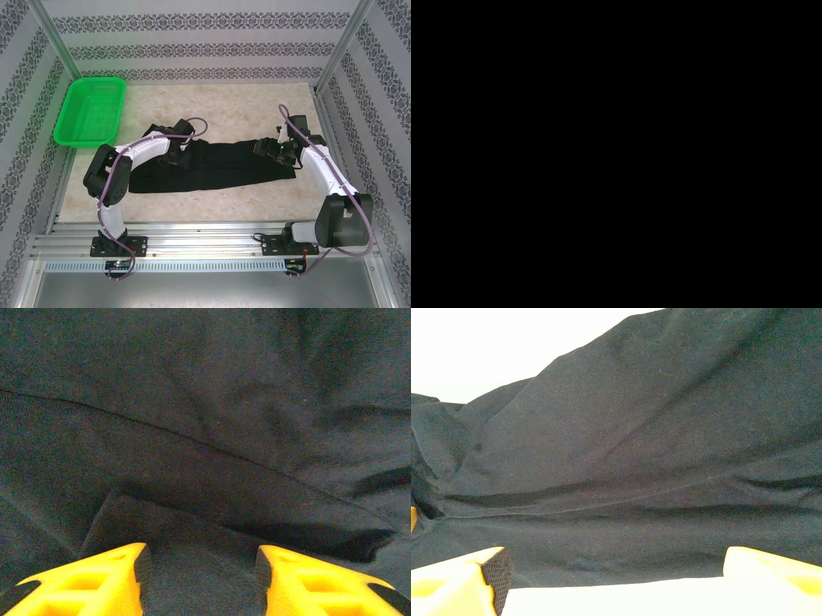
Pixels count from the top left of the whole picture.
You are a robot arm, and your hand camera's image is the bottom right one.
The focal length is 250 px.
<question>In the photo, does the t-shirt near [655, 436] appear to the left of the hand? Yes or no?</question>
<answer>No.</answer>
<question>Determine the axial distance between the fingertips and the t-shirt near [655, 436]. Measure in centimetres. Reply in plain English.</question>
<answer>Around 11.8 centimetres forward.</answer>
